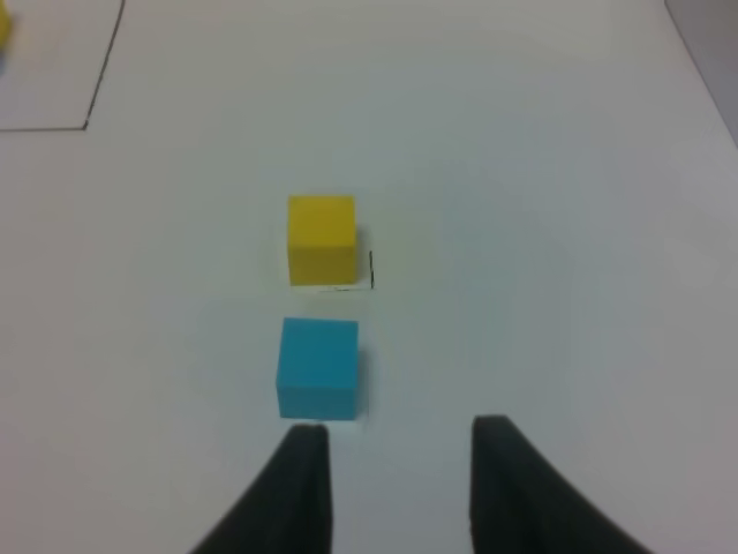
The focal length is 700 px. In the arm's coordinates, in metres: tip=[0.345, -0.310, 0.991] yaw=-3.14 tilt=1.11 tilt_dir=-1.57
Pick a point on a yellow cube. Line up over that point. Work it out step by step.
Yellow cube: pixel (321, 239)
Where the gripper would land: below the image
Offset right in the image ≈ -0.023 m
Offset up in the image ≈ 0.232 m
Image right, in the arm's axes = (cos(yaw), sin(yaw)) = (cos(-3.14), sin(-3.14)) = (-1.000, -0.002)
Image up, in the arm's axes = (-sin(yaw), cos(yaw)) = (0.002, -1.000)
Move = offset right · image right + offset up · image up = -0.023 · (-1.000, -0.002) + 0.232 · (0.002, -1.000) = (0.023, -0.232) m
New position = tip + move = (0.345, -0.310) + (0.023, -0.232) = (0.368, -0.542) m
Distance to move = √(0.023² + (-0.232)²) = 0.233 m
Lined up before moving (within 0.02 m)? 0.233 ≥ 0.02, so no
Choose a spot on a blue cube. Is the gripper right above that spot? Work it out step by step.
Blue cube: pixel (319, 367)
Where the gripper would land: below the image
Offset right in the image ≈ -0.021 m
Offset up in the image ≈ 0.147 m
Image right, in the arm's axes = (cos(yaw), sin(yaw)) = (cos(-3.14), sin(-3.14)) = (-1.000, -0.002)
Image up, in the arm's axes = (-sin(yaw), cos(yaw)) = (0.002, -1.000)
Move = offset right · image right + offset up · image up = -0.021 · (-1.000, -0.002) + 0.147 · (0.002, -1.000) = (0.021, -0.147) m
New position = tip + move = (0.345, -0.310) + (0.021, -0.147) = (0.366, -0.457) m
Distance to move = √(0.021² + (-0.147)²) = 0.148 m
Lined up (within 0.02 m)? 0.148 ≥ 0.02, so no
